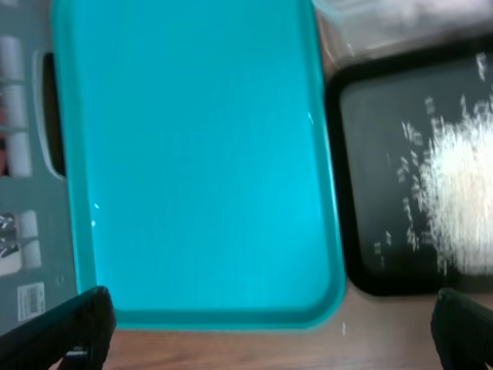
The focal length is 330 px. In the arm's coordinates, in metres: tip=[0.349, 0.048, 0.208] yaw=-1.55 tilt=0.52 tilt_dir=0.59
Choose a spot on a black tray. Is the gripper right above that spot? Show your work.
Black tray: pixel (378, 91)
Where the gripper would land: (341, 225)
Gap right in the image ≈ 0.030 m
Gap up in the image ≈ 0.115 m
Image right, in the arm's axes = (cos(yaw), sin(yaw)) = (cos(-1.55), sin(-1.55)) = (0.021, -1.000)
Image up, in the arm's axes = (-sin(yaw), cos(yaw)) = (1.000, 0.021)
Move = gap right × image right + gap up × image up = 0.030 × (0.021, -1.000) + 0.115 × (1.000, 0.021) = (0.116, -0.028) m
Goal = tip + move = (0.349, 0.048) + (0.116, -0.028) = (0.465, 0.020) m
Length of the move = √(0.116² + (-0.028)²) = 0.119 m
Lined up (within 0.02 m)? 0.119 ≥ 0.02, so no
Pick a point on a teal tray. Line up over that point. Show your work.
Teal tray: pixel (204, 219)
Where the gripper would land: (341, 225)
Gap right in the image ≈ -0.139 m
Gap up in the image ≈ -0.001 m
Image right, in the arm's axes = (cos(yaw), sin(yaw)) = (cos(-1.55), sin(-1.55)) = (0.021, -1.000)
Image up, in the arm's axes = (-sin(yaw), cos(yaw)) = (1.000, 0.021)
Move = gap right × image right + gap up × image up = -0.139 × (0.021, -1.000) + (-0.001) × (1.000, 0.021) = (-0.004, 0.139) m
Goal = tip + move = (0.349, 0.048) + (-0.004, 0.139) = (0.345, 0.187) m
Length of the move = √((-0.004)² + 0.139²) = 0.139 m
Already lined up (within 0.02 m)? 0.139 ≥ 0.02, so no
